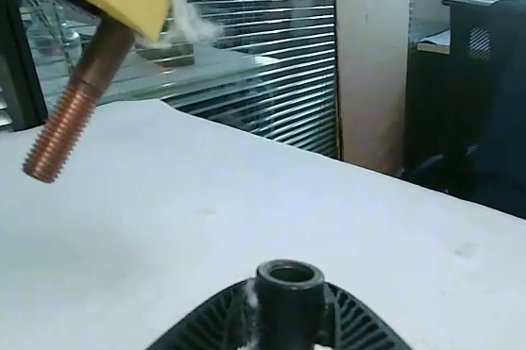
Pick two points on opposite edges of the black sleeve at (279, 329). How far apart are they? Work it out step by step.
Physical span ≈ 2.0 cm
Endpoints: (248, 322), (316, 338)
Apparent span = √((316 - 248)² + (338 - 322)²) = 70 px
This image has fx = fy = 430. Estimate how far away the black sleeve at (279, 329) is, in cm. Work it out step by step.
Distance = focal length · physical span / apparent span = 430 · 2.0 / 70 = 12.3 cm
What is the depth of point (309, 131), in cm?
123.8
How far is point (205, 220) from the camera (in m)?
0.430
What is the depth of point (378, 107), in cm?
141.1
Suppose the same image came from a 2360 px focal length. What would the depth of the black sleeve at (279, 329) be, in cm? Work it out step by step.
Distance = focal length · physical span / apparent span = 2360 · 2.0 / 70 = 67.4 cm
